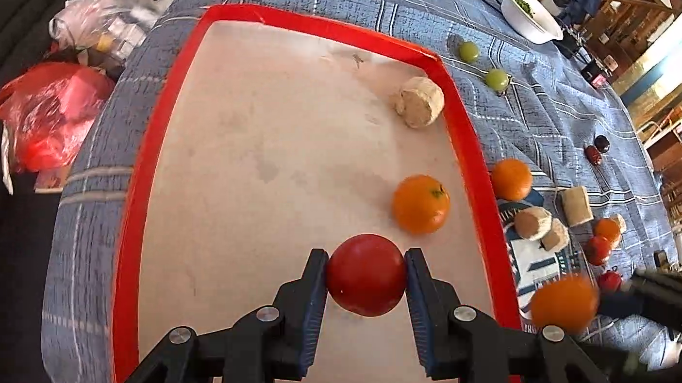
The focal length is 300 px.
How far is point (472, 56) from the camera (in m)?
0.312
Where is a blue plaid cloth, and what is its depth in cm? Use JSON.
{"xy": [550, 114], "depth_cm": 32.3}
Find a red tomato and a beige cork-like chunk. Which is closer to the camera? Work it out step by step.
Red tomato: at (366, 274), depth ~ 10.4 cm
Beige cork-like chunk: at (419, 101), depth ~ 20.6 cm
Comparison: 10.4 < 20.6
Closer: red tomato
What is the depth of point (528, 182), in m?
0.216
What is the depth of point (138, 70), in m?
0.155
